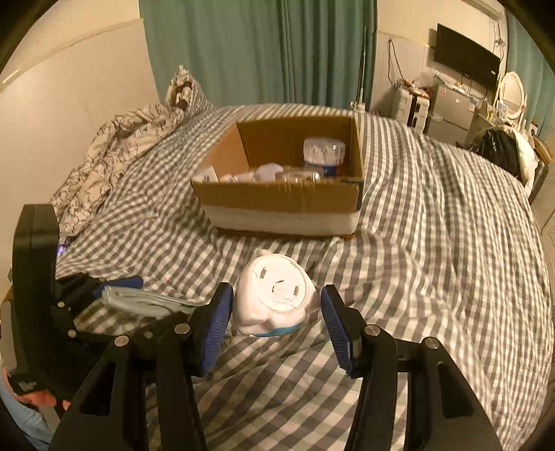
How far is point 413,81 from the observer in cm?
127.2

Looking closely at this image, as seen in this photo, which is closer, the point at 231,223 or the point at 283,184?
the point at 283,184

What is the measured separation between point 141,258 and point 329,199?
30.3 cm

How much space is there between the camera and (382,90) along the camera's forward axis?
1.54 metres

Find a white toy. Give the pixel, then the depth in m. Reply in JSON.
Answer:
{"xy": [277, 294], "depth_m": 0.113}

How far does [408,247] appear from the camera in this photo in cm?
27.4

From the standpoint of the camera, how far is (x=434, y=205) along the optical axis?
0.32 meters

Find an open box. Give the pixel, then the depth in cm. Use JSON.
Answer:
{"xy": [284, 194], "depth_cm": 23.9}

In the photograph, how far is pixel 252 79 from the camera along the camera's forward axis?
1342 millimetres

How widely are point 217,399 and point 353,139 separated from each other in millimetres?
356

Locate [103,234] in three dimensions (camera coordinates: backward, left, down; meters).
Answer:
(-0.302, 0.324, 0.003)

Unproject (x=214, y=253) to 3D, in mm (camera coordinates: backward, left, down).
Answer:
(-325, 99, 32)

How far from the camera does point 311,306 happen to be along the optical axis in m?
0.12

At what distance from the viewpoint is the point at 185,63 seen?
2.424 feet

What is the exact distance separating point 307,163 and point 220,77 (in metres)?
1.18

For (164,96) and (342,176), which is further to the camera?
(164,96)

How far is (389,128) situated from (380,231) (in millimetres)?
368

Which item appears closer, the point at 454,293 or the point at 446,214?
the point at 454,293

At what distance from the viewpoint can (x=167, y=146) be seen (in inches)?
19.86

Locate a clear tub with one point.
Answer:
[323,152]
